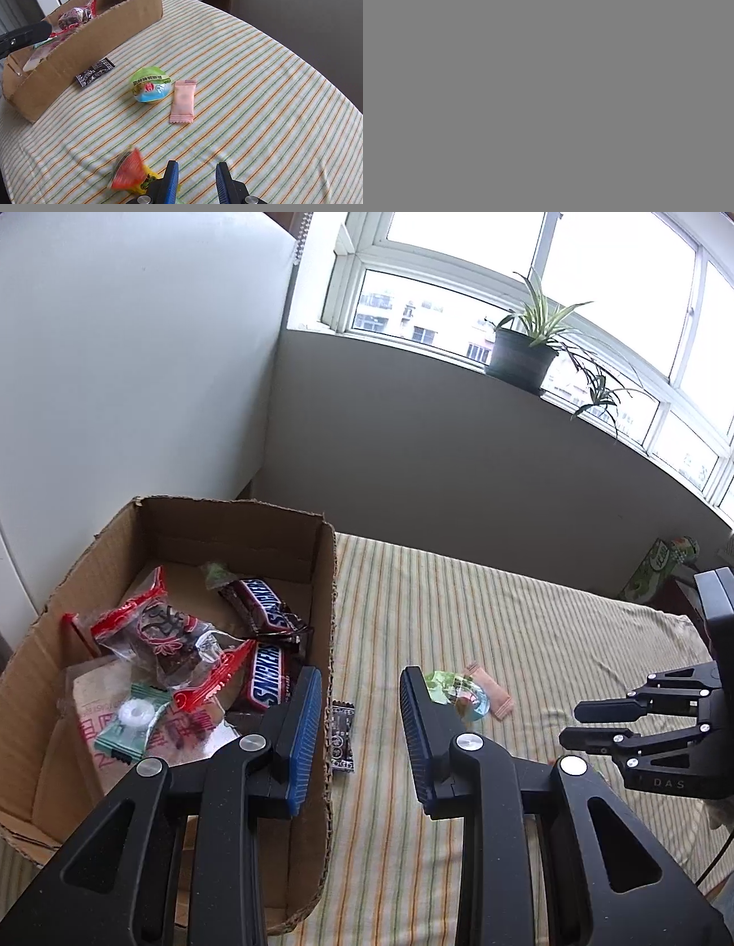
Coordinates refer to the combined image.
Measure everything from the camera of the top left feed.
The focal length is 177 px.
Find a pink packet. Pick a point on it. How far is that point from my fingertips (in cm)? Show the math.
Where the fingertips would meet: pixel (195, 169), depth ≈ 12.9 cm
Pink packet: pixel (183, 101), depth ≈ 18.0 cm
Ahead = object depth - fingertip depth = 18.0 - 12.9 = 5.1 cm
Right of the fingertips ≈ -1.2 cm
Down from the fingertips ≈ -5.7 cm
Total distance = sqrt(ahead^2 + right^2 + down^2) = sqrt(5.1^2 + (-1.2)^2 + (-5.7)^2) = 7.7 cm
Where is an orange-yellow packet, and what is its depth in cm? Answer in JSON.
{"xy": [130, 172], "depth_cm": 13.5}
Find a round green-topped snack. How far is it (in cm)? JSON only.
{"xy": [151, 87], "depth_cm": 16.7}
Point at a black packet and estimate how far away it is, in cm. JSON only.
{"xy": [95, 72], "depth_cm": 20.3}
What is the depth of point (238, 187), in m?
0.089
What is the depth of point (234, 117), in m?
0.171
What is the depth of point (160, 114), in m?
0.174
